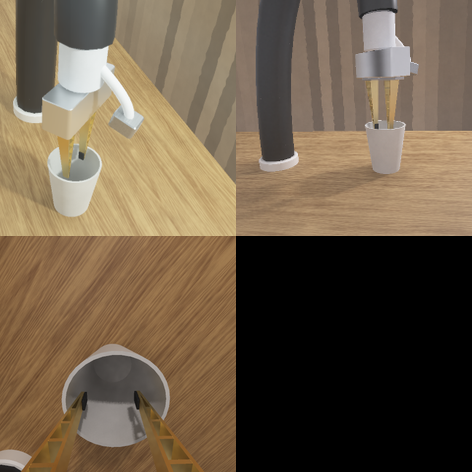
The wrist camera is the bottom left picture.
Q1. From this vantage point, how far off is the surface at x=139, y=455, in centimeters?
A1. 25.2

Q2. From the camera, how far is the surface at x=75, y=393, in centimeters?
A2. 13.1

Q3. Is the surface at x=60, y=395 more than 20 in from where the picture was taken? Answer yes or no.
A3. No.

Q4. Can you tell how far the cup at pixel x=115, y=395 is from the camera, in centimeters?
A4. 18.2

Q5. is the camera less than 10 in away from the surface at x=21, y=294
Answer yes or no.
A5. Yes.

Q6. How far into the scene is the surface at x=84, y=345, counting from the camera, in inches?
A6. 7.8

